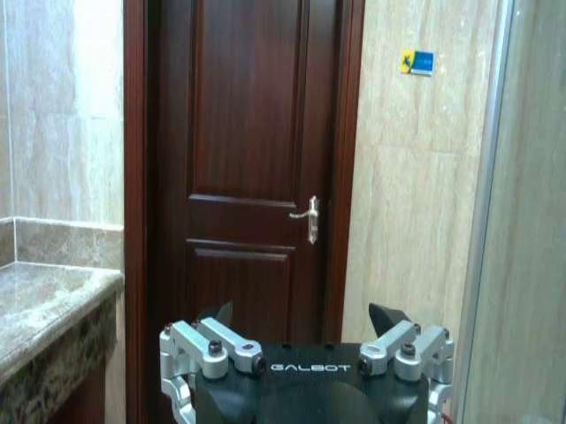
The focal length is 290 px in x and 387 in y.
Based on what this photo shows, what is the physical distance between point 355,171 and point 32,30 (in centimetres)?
118.8

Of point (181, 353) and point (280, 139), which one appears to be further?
point (280, 139)

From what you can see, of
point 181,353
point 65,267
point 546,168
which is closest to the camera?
point 181,353

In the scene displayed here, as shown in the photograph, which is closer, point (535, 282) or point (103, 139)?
point (103, 139)

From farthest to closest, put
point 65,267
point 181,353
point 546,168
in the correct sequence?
point 546,168, point 65,267, point 181,353

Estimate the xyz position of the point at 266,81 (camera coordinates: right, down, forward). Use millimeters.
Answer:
(-84, -394, 1124)

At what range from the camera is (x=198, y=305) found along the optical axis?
1.160 m

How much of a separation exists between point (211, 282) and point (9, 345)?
2.045 feet

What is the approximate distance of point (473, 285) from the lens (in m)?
1.099

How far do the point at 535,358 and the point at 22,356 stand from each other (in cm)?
167.1

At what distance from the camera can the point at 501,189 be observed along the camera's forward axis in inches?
42.81

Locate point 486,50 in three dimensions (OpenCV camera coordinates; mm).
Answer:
(752, -469, 1080)

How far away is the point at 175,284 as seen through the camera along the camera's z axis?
1147 millimetres

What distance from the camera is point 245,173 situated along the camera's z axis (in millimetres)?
1144

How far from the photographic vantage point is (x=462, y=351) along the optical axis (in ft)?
3.665

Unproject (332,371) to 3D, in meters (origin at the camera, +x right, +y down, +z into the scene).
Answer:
(0.019, 0.051, 0.124)

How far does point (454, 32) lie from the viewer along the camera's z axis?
1065mm

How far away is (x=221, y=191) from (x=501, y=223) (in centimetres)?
110.6

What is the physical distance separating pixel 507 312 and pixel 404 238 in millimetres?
479

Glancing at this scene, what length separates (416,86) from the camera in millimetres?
1067

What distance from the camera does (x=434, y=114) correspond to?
3.544 ft

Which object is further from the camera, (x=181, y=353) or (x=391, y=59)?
(x=391, y=59)

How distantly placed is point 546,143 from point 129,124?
156.6cm
